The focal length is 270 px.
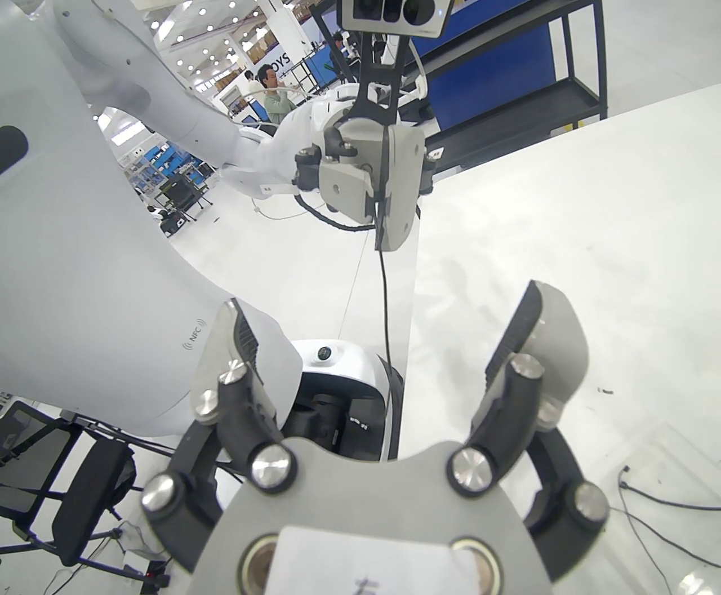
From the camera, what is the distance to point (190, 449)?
0.073m

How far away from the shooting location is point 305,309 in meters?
1.665

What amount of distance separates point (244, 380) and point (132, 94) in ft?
1.506

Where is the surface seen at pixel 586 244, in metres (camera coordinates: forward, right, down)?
(0.331, 0.282, -0.051)

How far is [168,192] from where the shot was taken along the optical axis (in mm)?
4052

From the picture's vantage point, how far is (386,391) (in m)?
0.813

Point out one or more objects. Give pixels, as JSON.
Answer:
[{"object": "clear tray", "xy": [676, 445]}, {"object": "zip tie", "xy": [383, 292]}]

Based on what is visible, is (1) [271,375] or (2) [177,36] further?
(2) [177,36]

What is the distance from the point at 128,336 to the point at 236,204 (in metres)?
4.076

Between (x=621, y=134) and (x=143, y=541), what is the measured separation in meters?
2.286

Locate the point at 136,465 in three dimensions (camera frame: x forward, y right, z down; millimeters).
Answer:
(1445, -1323, 1055)

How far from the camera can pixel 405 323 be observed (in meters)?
1.284

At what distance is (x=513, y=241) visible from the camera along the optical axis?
1.282 ft

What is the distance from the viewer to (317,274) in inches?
72.14

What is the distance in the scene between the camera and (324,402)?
87.0 centimetres

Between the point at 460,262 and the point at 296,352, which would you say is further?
the point at 296,352

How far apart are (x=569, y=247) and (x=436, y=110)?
1349mm

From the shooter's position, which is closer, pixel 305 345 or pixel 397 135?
pixel 397 135
